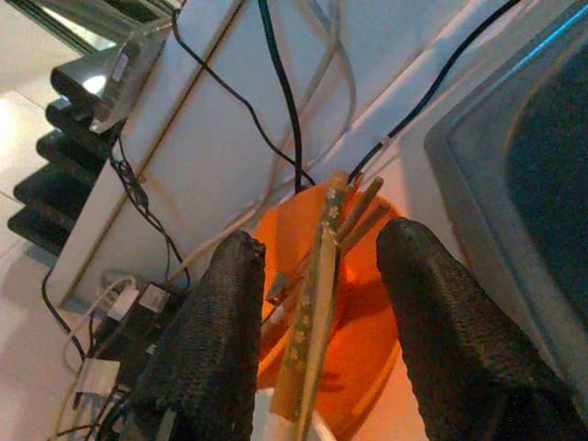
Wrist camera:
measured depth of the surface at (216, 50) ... 34.7 cm
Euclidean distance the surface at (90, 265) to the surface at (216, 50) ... 41.0 cm
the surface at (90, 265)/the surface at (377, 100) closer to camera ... The surface at (377, 100)
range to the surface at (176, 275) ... 54.1 cm
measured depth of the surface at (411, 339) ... 8.1 cm
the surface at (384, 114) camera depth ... 36.6 cm
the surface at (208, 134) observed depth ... 39.9 cm
